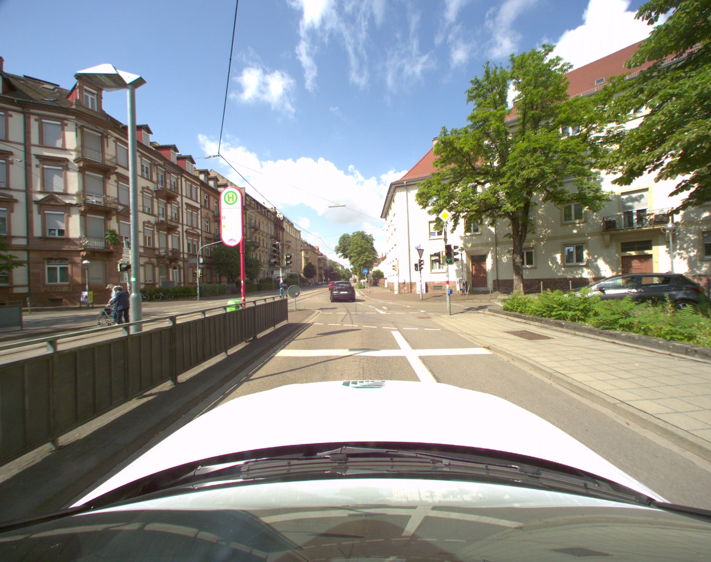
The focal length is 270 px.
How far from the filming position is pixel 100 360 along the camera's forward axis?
267 centimetres

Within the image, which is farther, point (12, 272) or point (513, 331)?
point (12, 272)

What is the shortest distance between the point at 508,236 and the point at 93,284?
34.8 meters

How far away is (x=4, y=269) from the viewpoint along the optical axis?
17878 mm

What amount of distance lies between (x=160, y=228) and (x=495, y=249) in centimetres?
3394

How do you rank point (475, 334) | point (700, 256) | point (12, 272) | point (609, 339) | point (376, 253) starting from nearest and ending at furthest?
point (609, 339) → point (475, 334) → point (700, 256) → point (12, 272) → point (376, 253)

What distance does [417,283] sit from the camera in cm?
2418

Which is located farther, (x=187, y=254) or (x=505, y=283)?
(x=187, y=254)

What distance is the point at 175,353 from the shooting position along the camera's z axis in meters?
3.73

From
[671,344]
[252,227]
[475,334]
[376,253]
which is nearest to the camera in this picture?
[671,344]

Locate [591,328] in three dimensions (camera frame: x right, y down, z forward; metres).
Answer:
(5.51, 1.15, 6.36)

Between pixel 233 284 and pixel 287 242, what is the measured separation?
4187cm

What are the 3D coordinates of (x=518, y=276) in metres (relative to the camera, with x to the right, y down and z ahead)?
(10.62, -0.18, 17.88)

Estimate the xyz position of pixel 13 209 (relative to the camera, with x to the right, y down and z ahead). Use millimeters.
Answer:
(-26642, -5274, 20454)

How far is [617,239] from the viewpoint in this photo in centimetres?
1748

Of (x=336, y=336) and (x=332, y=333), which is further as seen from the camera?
(x=332, y=333)

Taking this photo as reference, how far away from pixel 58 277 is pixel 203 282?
1642 cm

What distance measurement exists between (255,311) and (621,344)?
7.99 m

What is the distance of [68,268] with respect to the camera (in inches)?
858

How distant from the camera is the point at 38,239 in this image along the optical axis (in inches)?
828

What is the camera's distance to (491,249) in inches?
863

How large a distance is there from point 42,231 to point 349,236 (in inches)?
1957

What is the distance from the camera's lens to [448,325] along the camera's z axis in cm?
894
